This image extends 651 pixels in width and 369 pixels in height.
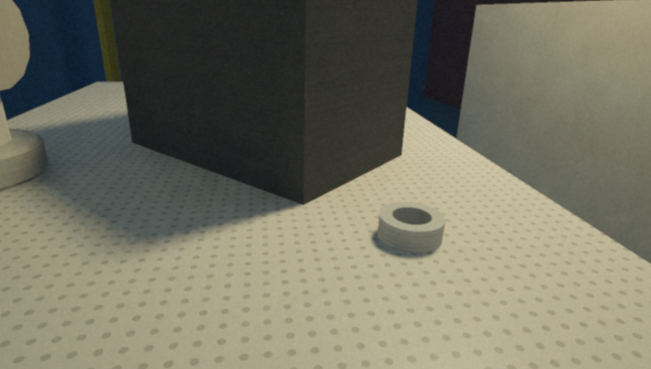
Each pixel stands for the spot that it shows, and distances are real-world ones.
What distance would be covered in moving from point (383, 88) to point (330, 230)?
0.19 meters

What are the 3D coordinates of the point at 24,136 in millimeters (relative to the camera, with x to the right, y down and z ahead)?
(-325, -51, 448)

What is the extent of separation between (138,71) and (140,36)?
1.70 inches

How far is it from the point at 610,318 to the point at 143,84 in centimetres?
50.8

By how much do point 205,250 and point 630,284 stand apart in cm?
30.6

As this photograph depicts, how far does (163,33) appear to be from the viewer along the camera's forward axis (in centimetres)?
44.5

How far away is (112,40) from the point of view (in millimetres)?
2364

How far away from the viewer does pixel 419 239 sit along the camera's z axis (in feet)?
1.02

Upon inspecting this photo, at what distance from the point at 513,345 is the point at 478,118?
935 mm

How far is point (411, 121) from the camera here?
713mm

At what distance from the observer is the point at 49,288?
0.872 feet

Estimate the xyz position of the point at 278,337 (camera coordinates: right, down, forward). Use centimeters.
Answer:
(-2.6, 8.5, 23.1)

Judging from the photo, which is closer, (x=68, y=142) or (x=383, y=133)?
(x=383, y=133)

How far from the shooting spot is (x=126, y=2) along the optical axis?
470 mm

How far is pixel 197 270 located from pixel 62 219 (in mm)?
151

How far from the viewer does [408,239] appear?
313 millimetres

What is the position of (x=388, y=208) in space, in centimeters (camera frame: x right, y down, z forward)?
(5.3, 2.0, 34.5)

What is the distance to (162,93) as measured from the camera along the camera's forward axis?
18.85 inches

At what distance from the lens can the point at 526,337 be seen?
0.24m
